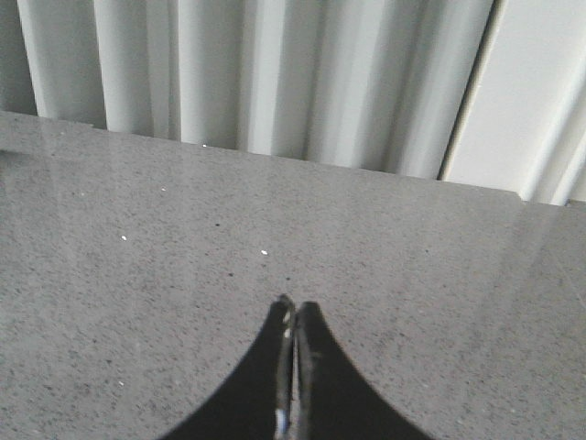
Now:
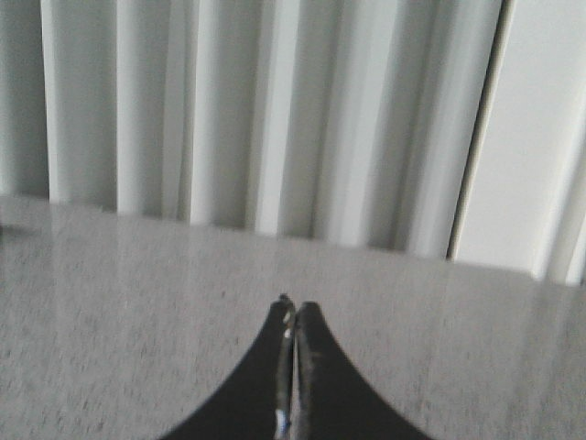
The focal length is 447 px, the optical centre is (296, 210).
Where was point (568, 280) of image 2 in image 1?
[553, 201]
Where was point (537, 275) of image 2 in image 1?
[523, 198]
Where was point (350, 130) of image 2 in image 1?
[346, 47]
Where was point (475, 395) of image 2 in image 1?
[446, 325]
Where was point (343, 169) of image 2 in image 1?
[338, 88]
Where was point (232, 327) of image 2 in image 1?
[226, 260]
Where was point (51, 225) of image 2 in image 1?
[43, 147]
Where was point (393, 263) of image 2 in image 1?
[384, 187]
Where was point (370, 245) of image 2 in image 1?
[363, 167]
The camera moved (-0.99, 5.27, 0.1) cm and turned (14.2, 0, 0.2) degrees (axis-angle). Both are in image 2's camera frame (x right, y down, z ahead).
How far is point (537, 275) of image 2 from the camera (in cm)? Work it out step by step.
Same point in image 1: (523, 198)
Lens distortion: small
Without the rotation = (523, 198) rotated by (-14.2, 0, -0.2) degrees = (529, 310)
Parallax in y = 310 - 275 = 35 px
Pixels from centre = 310 - 210 = 100 px
Depth = (focal length * move down - pixels from centre * move ahead) / parallax = (447 * 5.27 - 100 * 0.1) / 35 = (2355.69 - 10) / 35 = 2345.69 / 35 = 67.0 cm
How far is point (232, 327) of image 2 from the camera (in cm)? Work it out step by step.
Same point in image 1: (226, 260)
Lens distortion: small
Without the rotation = (226, 260) rotated by (-14.2, 0, -0.2) degrees = (222, 378)
Parallax in y = 378 - 327 = 51 px
Pixels from centre = 378 - 210 = 168 px
Depth = (focal length * move down - pixels from centre * move ahead) / parallax = (447 * 5.27 - 168 * 0.1) / 51 = (2355.69 - 16.8) / 51 = 2338.89 / 51 = 45.9 cm
